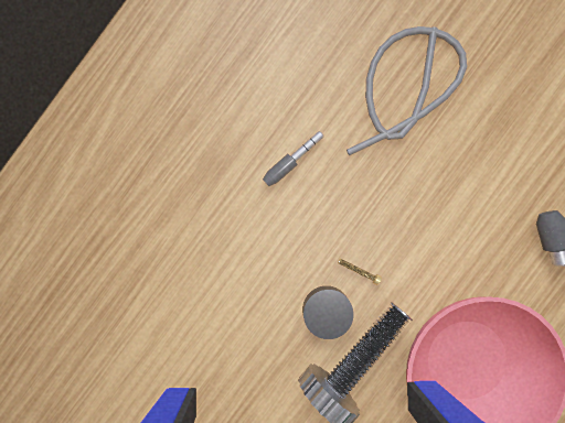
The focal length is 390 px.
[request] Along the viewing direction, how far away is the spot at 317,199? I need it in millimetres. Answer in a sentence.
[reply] The range from the camera to the spot at 317,199 is 310mm.
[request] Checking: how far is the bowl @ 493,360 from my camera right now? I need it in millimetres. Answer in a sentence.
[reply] The bowl @ 493,360 is at a depth of 308mm.
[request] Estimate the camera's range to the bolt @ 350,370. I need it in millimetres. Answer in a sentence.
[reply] In this image, the depth of the bolt @ 350,370 is roughly 281mm.
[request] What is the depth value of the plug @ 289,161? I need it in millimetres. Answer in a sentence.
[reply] The plug @ 289,161 is at a depth of 298mm.
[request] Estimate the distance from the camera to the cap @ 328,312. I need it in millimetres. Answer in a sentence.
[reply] Judging by eye, the cap @ 328,312 is 296mm from the camera.
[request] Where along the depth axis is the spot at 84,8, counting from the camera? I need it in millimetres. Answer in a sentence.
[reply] The spot at 84,8 has a depth from the camera of 457mm.
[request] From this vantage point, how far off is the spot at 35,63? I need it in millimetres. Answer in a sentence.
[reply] The spot at 35,63 appears at a camera distance of 447mm.
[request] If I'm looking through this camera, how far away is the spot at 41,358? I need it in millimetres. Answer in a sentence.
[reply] Measured from the camera, the spot at 41,358 is 311mm away.
